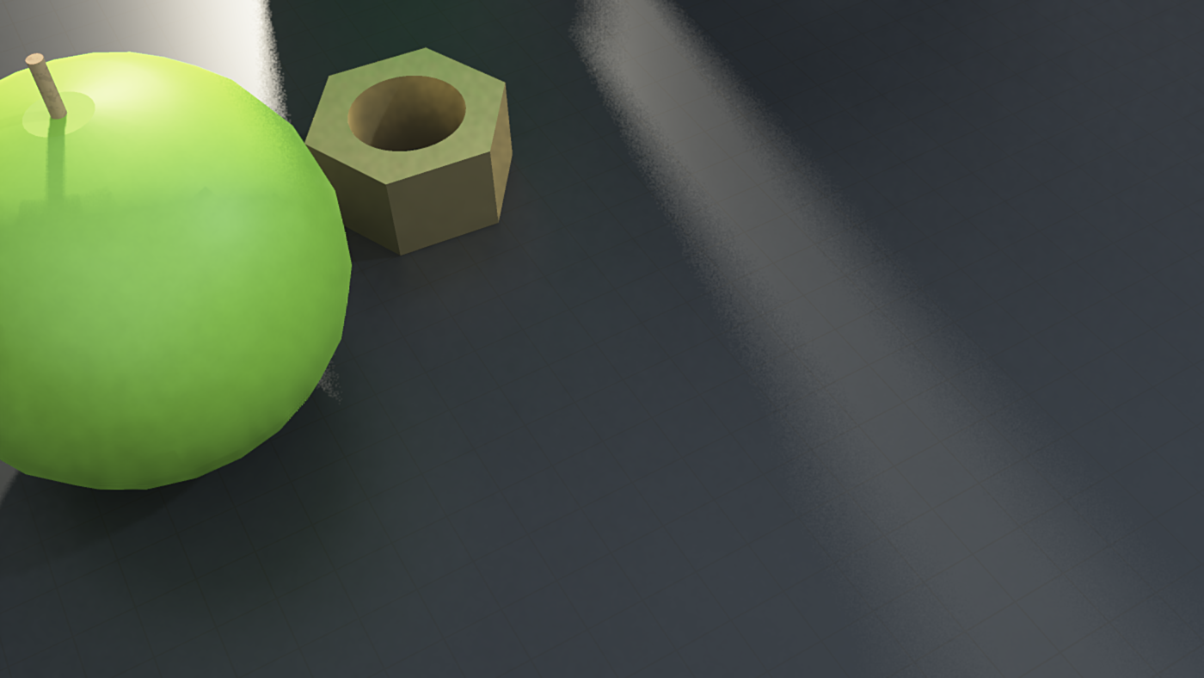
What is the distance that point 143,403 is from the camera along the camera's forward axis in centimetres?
19.0

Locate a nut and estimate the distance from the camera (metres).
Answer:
[407,120], 0.282 metres

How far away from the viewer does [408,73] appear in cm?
27.4

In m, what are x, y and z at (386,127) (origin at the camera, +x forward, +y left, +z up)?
(0.281, 0.048, 0.047)

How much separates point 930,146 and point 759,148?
38 mm

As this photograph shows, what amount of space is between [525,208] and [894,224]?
0.260 feet

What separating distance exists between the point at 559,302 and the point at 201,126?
3.35 inches

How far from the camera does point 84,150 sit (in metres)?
0.187

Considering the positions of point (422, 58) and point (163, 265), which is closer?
point (163, 265)

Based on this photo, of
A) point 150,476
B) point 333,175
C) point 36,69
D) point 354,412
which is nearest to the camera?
point 36,69

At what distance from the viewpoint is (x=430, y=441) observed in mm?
235

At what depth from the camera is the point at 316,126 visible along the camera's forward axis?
0.863 ft

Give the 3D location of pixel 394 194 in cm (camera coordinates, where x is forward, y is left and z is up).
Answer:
(25.4, 4.2, 2.9)

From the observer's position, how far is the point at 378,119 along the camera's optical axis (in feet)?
0.913

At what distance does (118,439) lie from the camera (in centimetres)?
19.3

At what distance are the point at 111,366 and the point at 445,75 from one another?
0.373ft

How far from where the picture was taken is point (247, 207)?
194 millimetres

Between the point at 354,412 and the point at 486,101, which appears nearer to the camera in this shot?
the point at 354,412
